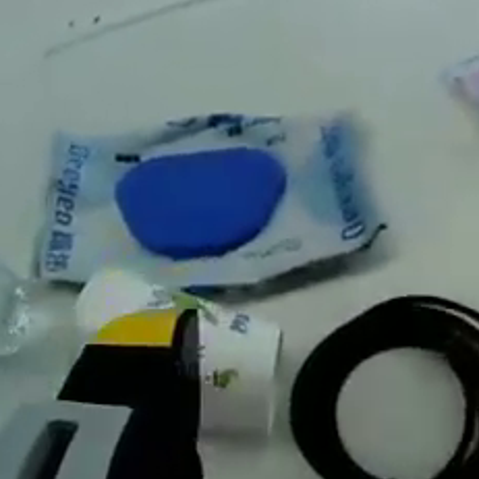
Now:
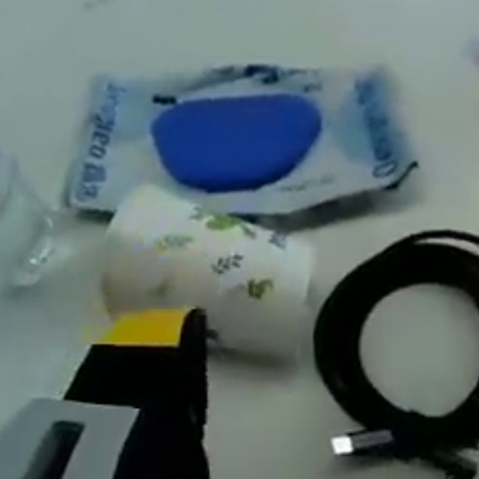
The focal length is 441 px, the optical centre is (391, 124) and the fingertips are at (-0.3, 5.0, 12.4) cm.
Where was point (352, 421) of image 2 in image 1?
out of view
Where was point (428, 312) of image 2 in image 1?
[405, 377]
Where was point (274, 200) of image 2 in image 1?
[240, 267]
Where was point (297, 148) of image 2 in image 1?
[262, 209]
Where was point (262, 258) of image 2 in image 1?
[225, 346]
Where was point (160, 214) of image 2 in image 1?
[117, 304]
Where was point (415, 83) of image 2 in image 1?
[387, 125]
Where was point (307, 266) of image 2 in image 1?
[272, 349]
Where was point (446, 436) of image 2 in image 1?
out of view
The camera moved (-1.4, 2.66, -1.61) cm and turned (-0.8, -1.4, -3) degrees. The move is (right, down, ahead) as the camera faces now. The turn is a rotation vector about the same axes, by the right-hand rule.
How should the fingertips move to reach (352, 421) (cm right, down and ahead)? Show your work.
Match in image 1: out of view, so can't triangulate
Depth by eye ≈ 16.5 cm
Right of the camera ≈ -1.7 cm
Down from the camera ≈ 13.4 cm
Offset = (right, down, depth) - fingertips = (-1.7, 13.4, 16.5) - (-0.3, 5.0, 12.4) = (-1.4, 8.4, 4.1) cm
Between the fingers? no
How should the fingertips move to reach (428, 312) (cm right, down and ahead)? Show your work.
Match in image 1: (405, 377)
Lens distortion: too large to triangulate
Depth by eye ≈ 20.7 cm
Right of the camera ≈ 1.9 cm
Down from the camera ≈ 9.4 cm
Offset = (right, down, depth) - fingertips = (1.9, 9.4, 20.7) - (-0.3, 5.0, 12.4) = (2.2, 4.4, 8.3) cm
Between the fingers? no
